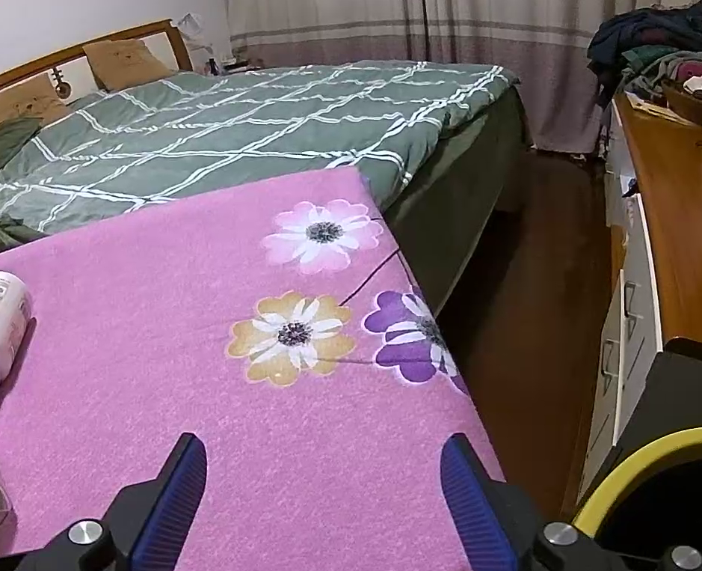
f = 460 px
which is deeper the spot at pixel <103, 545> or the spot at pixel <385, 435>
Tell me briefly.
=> The spot at pixel <385, 435> is more distant.
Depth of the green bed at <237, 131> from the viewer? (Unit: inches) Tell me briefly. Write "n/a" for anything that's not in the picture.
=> Roughly 50.6 in from the viewpoint.
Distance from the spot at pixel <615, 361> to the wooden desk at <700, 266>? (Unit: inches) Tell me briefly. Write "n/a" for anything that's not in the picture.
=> Estimated: 10.0 in.
